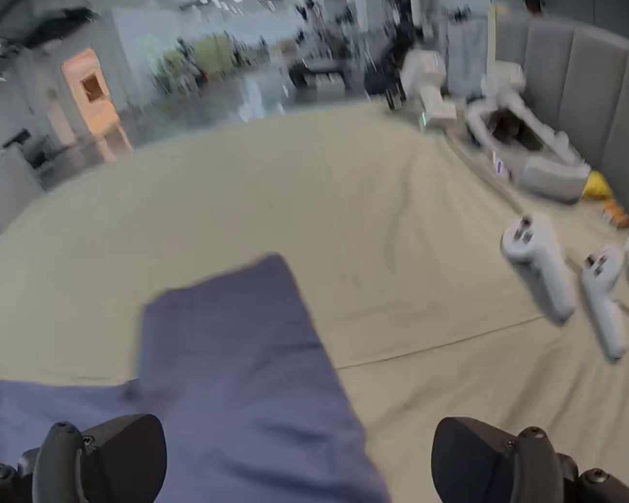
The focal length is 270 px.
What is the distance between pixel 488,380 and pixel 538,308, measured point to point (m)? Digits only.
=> 0.107
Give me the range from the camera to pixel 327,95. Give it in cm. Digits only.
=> 285.8
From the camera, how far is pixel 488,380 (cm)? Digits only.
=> 17.5
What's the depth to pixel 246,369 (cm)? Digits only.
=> 20.3
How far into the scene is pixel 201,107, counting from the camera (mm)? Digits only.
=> 3589
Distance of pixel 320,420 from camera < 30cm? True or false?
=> true
